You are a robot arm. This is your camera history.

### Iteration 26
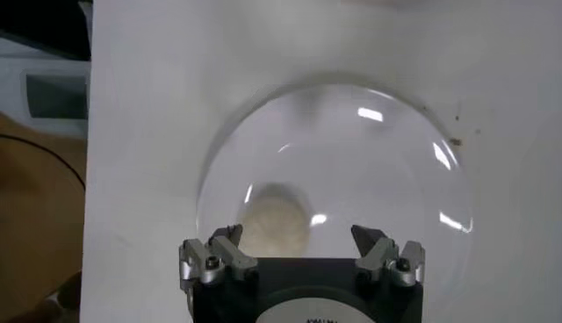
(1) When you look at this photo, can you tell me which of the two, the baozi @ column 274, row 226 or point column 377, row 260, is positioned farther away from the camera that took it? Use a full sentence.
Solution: Of the two, the baozi @ column 274, row 226 and point column 377, row 260, the farther is the baozi @ column 274, row 226.

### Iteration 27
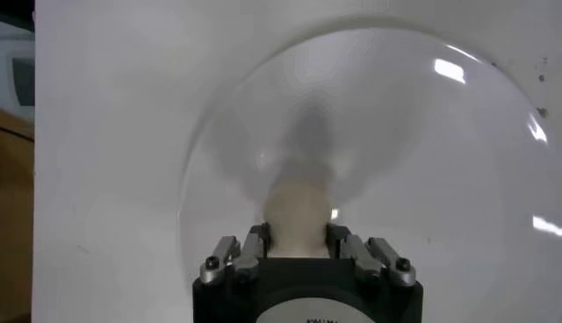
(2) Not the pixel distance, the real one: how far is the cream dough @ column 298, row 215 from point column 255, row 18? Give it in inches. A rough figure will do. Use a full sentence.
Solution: As the crow flies, the cream dough @ column 298, row 215 to point column 255, row 18 is 7in.
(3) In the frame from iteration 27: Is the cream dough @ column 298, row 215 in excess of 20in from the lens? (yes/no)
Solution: No
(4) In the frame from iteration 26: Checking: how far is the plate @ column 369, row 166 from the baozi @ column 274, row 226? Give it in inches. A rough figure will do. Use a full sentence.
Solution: The vector from the plate @ column 369, row 166 to the baozi @ column 274, row 226 has a length of 5in.
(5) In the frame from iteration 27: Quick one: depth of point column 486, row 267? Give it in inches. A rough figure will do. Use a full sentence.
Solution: Point column 486, row 267 appears at a camera distance of 10in.
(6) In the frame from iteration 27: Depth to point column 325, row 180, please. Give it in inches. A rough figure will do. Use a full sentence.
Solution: Looking through the camera, point column 325, row 180 is about 10in away.
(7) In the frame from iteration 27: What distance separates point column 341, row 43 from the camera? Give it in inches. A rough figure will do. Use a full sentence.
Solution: Point column 341, row 43 appears at a camera distance of 9in.
